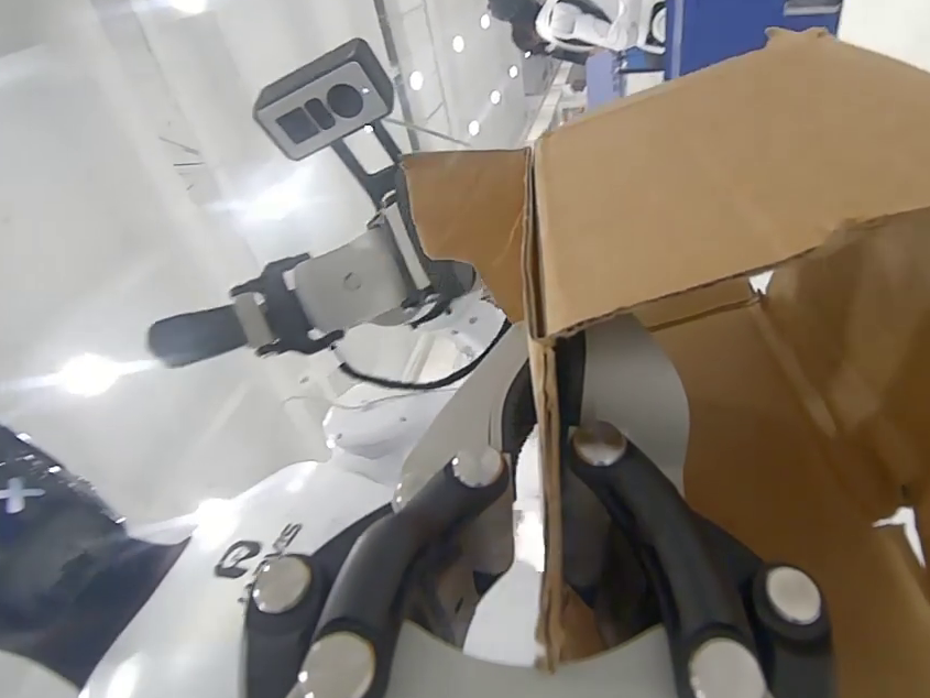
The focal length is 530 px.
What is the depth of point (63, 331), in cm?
317.6
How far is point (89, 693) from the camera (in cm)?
37.9
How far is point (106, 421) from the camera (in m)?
3.359
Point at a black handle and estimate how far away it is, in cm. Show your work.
Pixel: (182, 340)
Edge pixels: (149, 349), (239, 323)
Size in pixels = √((239 − 149)² + (349 − 323)²) = 94 px
Actual size ≈ 3.8 cm
Distance from the camera = focal length × actual size ÷ size in pixels = 530 × 3.8 ÷ 94 = 21.4 cm
